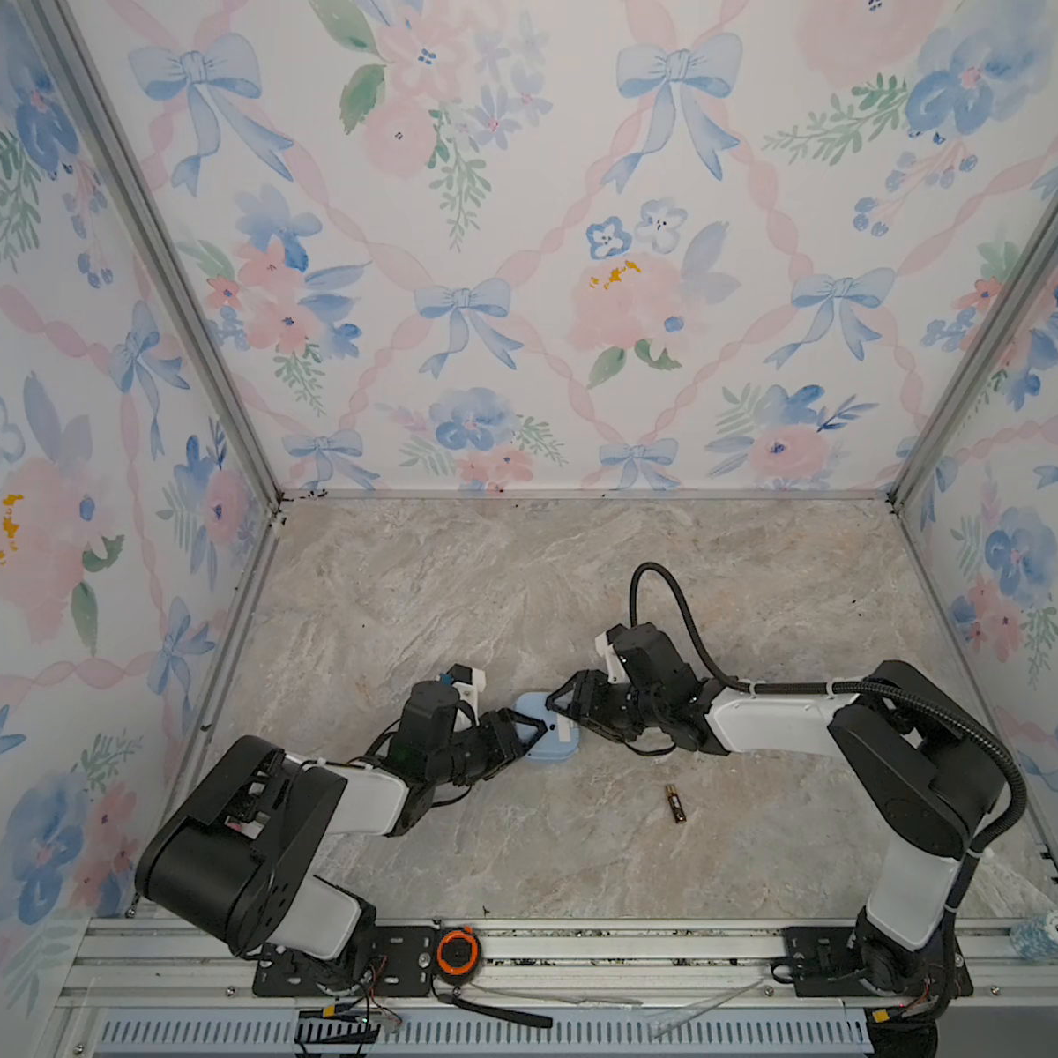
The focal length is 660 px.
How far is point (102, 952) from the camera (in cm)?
78.3
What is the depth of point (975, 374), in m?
1.031
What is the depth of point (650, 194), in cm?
87.2
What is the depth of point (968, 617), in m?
1.082
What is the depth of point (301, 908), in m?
0.547
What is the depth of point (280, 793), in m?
0.514
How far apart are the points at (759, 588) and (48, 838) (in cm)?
101.5
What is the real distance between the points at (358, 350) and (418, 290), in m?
0.146
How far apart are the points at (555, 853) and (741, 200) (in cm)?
88.8
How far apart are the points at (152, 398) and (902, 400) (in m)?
1.168
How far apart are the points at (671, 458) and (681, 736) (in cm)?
63.4
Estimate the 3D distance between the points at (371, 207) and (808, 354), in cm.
68.9
